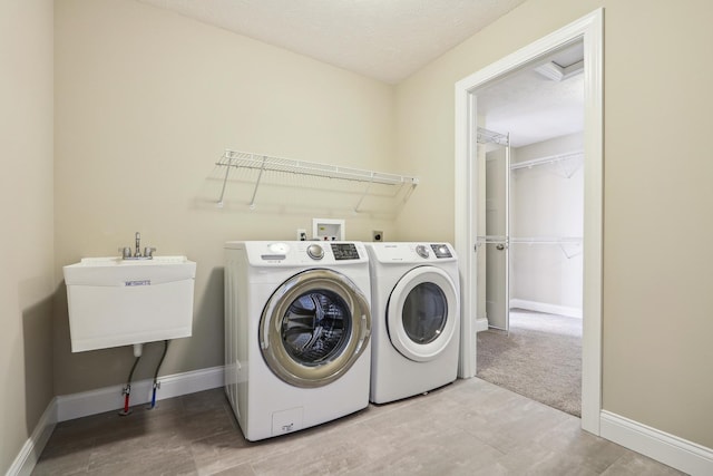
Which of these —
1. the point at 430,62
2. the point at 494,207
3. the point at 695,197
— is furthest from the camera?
the point at 494,207

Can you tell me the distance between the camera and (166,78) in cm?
193

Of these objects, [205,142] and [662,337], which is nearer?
[662,337]

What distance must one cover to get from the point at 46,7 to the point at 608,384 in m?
3.21

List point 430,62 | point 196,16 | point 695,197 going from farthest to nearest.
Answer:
point 430,62 → point 196,16 → point 695,197

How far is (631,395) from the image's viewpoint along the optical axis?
1428mm

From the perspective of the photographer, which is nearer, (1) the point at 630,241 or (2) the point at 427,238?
(1) the point at 630,241

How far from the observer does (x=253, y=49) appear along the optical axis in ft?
7.27

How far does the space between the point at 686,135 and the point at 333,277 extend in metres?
1.57

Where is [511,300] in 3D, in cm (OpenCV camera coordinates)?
(227, 91, 474)

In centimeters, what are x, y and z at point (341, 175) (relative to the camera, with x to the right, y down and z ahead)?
(-12, -49, 255)

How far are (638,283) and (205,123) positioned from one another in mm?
2449

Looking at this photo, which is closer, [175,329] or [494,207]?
[175,329]

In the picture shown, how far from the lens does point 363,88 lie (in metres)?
2.74

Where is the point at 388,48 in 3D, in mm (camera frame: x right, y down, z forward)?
(228, -1361, 2330)

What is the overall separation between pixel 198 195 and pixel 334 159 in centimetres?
103

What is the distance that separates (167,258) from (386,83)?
88.2 inches

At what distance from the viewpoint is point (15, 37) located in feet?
3.99

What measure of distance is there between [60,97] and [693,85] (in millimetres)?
2877

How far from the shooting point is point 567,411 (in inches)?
68.7

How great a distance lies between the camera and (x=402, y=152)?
2787 millimetres

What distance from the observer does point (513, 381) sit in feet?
7.02

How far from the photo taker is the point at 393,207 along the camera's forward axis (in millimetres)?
2869
